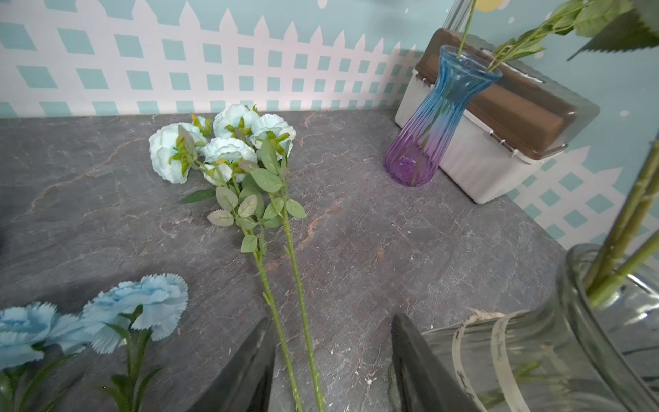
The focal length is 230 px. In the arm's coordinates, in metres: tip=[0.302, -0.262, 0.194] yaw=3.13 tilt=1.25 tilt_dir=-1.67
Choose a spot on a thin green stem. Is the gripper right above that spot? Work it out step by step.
Thin green stem: pixel (285, 213)
Spot straight below the gripper: (285, 393)
Offset right in the picture ~ -0.029 m
Offset up in the picture ~ 0.171 m
Picture right, in the arm's axes = (cos(yaw), sin(yaw)) = (cos(3.13), sin(3.13)) = (-1.000, 0.012)
Picture up, in the arm's axes = (-sin(yaw), cos(yaw)) = (-0.012, -1.000)
Move = offset right * picture right + offset up * picture up = -0.029 * (-1.000, 0.012) + 0.171 * (-0.012, -1.000) = (0.027, -0.171) m
Goal = tip + move = (0.302, -0.262) + (0.027, -0.171) = (0.329, -0.433) m
Length of the move = sqrt(0.027**2 + (-0.171)**2) = 0.173 m
Lined up (within 0.02 m)? 0.173 >= 0.02, so no
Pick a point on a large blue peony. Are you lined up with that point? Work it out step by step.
Large blue peony: pixel (159, 292)
Spot straight below the gripper: (285, 393)
Offset right in the picture ~ -0.130 m
Offset up in the picture ~ 0.062 m
Picture right, in the arm's axes = (cos(yaw), sin(yaw)) = (cos(3.13), sin(3.13)) = (-1.000, 0.012)
Picture up, in the arm's axes = (-sin(yaw), cos(yaw)) = (-0.012, -1.000)
Move = offset right * picture right + offset up * picture up = -0.130 * (-1.000, 0.012) + 0.062 * (-0.012, -1.000) = (0.129, -0.064) m
Goal = tip + move = (0.302, -0.262) + (0.129, -0.064) = (0.431, -0.326) m
Length of the move = sqrt(0.129**2 + (-0.064)**2) = 0.144 m
Lined up (within 0.02 m)? 0.144 >= 0.02, so no
